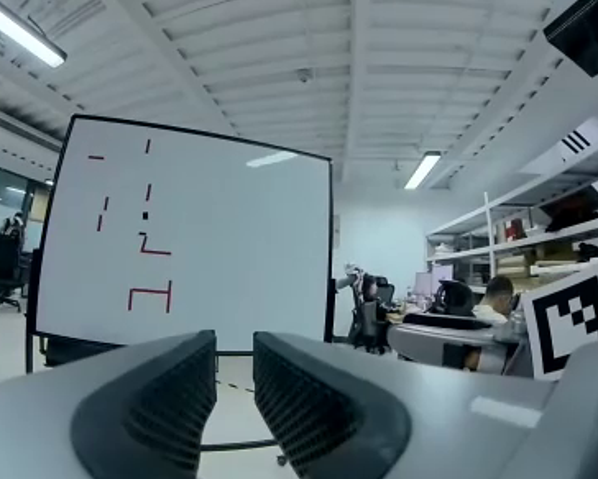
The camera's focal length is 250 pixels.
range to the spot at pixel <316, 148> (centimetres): 371
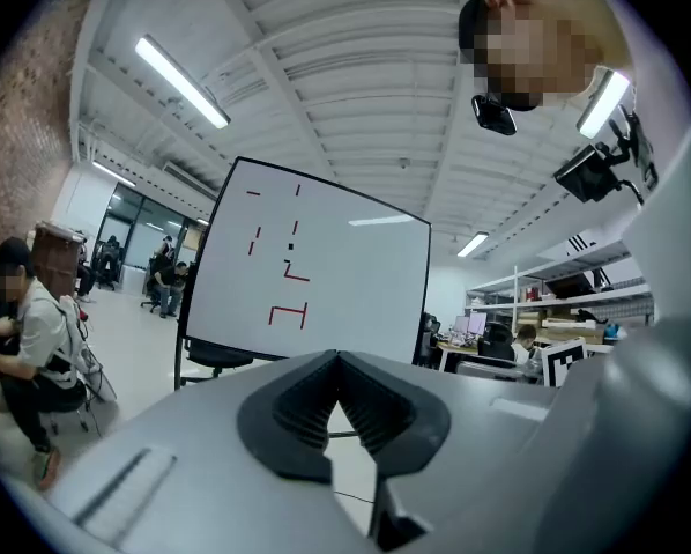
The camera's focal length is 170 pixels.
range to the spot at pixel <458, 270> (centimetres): 405
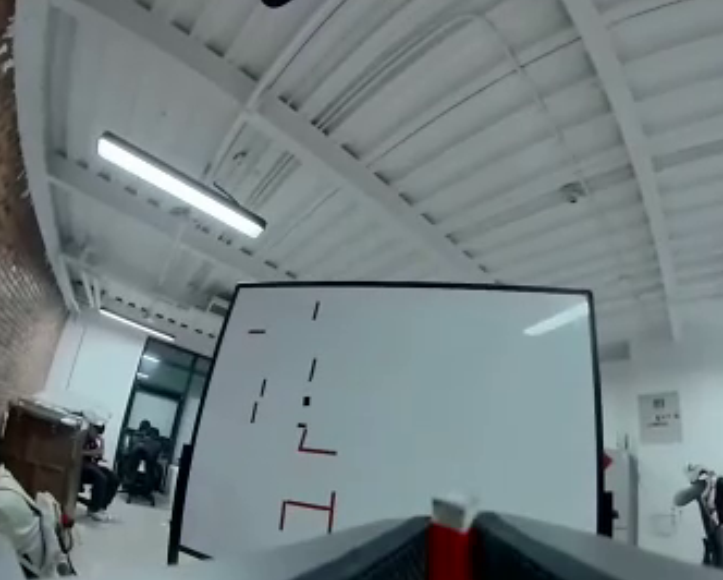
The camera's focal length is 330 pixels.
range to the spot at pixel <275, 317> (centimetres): 112
